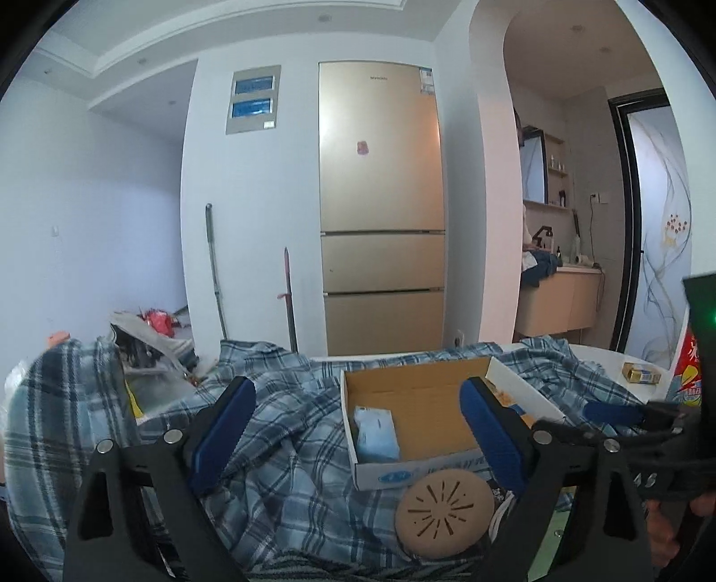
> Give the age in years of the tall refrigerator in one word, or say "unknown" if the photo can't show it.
Unknown
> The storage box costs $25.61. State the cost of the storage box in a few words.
It costs $25.61.
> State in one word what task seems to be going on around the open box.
Packing
> Along the viewing direction, how far away is the point at <413, 227>? (in metres) Tell me briefly.
About 1.089 m from the camera.
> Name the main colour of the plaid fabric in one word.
Blue
